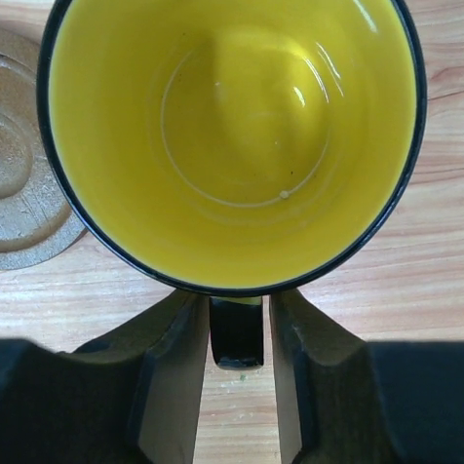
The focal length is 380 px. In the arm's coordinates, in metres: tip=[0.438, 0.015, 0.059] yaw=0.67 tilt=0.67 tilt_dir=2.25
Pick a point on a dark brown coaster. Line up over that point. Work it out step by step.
Dark brown coaster: at (11, 219)
Spot straight below the gripper: (240, 277)
Offset right in the image: about -0.109 m
Offset up in the image: about 0.017 m
Image right, in the arm's axes = (cos(yaw), sin(yaw)) = (cos(0.67), sin(0.67)) = (0.784, 0.621)
Image up, in the arm's axes = (-sin(yaw), cos(yaw)) = (-0.621, 0.784)
Move = offset right * image right + offset up * image up = -0.109 * (0.784, 0.621) + 0.017 * (-0.621, 0.784) = (-0.096, -0.054) m
Goal = tip + move = (0.438, 0.015) + (-0.096, -0.054) = (0.342, -0.039) m
Distance to move = sqrt((-0.096)^2 + (-0.054)^2) = 0.110 m
Lined up already (within 0.02 m)? 0.110 >= 0.02, so no
